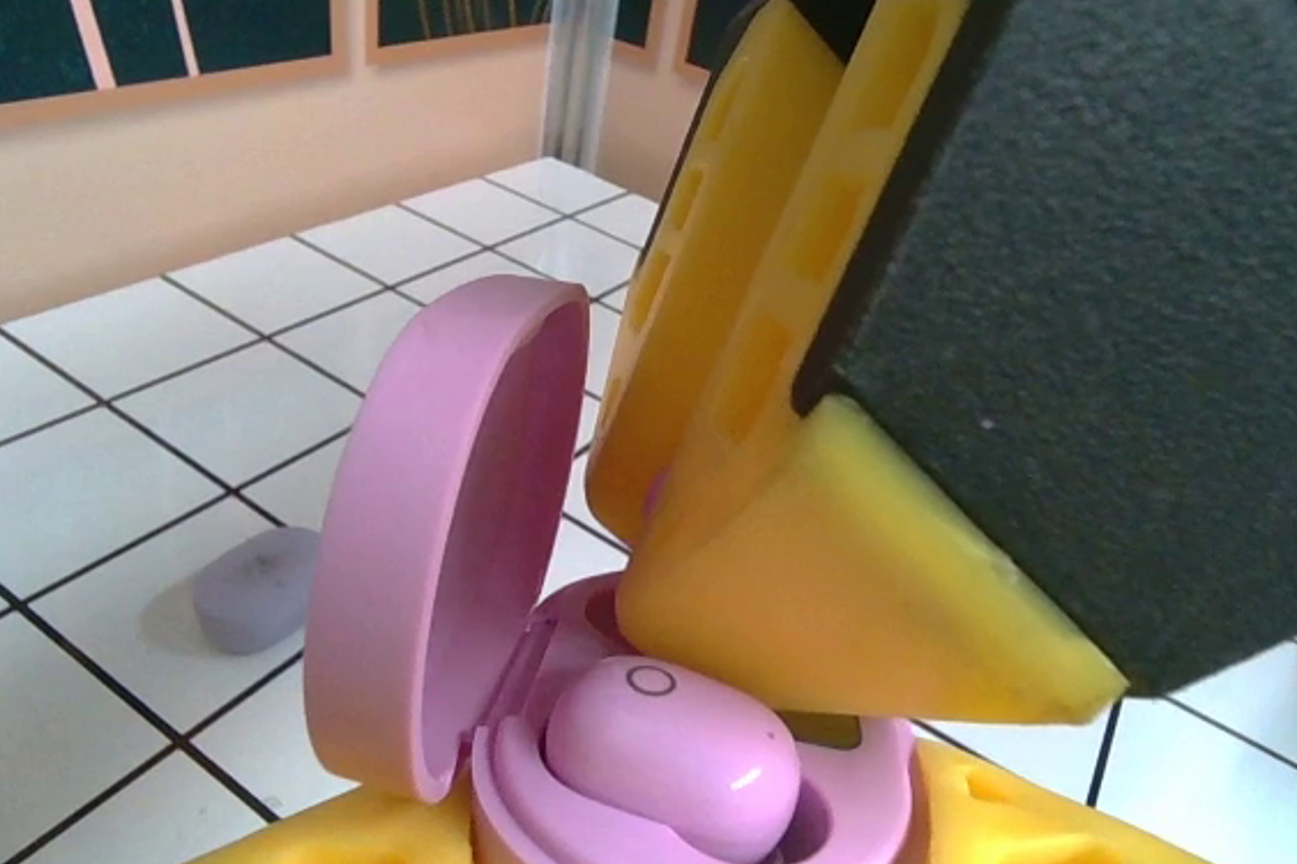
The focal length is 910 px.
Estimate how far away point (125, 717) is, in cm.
33.5
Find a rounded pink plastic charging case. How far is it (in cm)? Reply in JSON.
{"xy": [696, 846], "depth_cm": 6.8}
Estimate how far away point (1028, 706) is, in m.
0.07
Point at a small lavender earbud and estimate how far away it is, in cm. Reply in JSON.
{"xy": [256, 588], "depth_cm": 36.2}
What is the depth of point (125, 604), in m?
0.38
